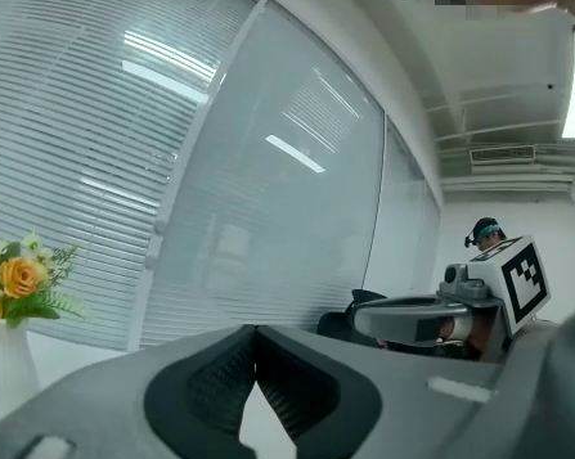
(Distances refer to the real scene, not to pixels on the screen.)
The Euclidean distance from the point at (196, 118) to the point at (212, 111) measures 0.07 m.
Behind the point at (212, 111), at a greater camera distance, sits the point at (363, 72), by 0.61 m.
The point at (313, 277) and the point at (88, 345) sit about 0.83 m from each other.
In the depth comparison of the point at (313, 277) and the point at (359, 97), the closer one is the point at (313, 277).
From the look of it, the point at (88, 345) is 0.29 m from the camera.
Of the point at (390, 316) and the point at (196, 118), the more distant from the viewpoint is the point at (196, 118).
